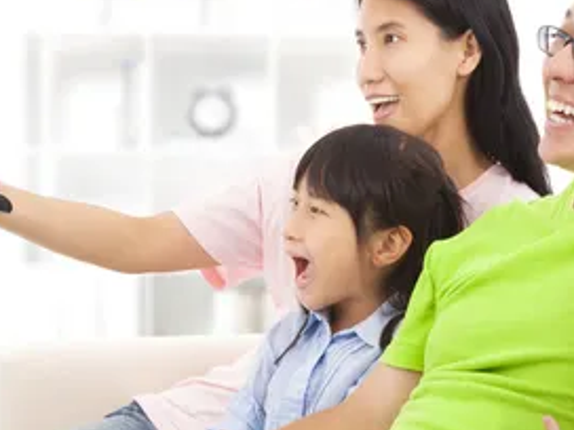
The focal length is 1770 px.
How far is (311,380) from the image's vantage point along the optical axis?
204 centimetres

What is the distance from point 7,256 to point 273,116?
989 mm

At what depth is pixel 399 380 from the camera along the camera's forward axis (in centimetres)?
190

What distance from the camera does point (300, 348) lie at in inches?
82.9

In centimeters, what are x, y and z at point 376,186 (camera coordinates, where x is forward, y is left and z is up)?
(207, -10, 3)

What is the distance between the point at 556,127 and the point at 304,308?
0.42 meters

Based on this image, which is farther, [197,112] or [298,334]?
[197,112]

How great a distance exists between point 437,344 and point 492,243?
0.14 meters

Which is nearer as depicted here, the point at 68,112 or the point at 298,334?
the point at 298,334

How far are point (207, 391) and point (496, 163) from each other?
498 mm

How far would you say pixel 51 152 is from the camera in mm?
4838

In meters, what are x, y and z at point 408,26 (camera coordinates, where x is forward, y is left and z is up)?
(2.37, -0.16, 0.25)

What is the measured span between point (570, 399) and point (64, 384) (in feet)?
3.48

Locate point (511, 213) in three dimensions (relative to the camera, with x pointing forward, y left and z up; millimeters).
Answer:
(1949, -248, 1)

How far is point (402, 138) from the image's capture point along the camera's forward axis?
2124 mm

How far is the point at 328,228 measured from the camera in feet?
6.73

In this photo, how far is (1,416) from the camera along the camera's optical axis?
260 cm

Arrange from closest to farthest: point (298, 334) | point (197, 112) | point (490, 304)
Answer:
point (490, 304) → point (298, 334) → point (197, 112)

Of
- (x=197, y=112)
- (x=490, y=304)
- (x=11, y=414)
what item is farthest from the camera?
(x=197, y=112)

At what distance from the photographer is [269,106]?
16.1 feet

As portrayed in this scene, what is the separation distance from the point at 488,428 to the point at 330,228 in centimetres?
40

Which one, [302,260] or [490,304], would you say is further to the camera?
[302,260]

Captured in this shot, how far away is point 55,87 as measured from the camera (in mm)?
5062
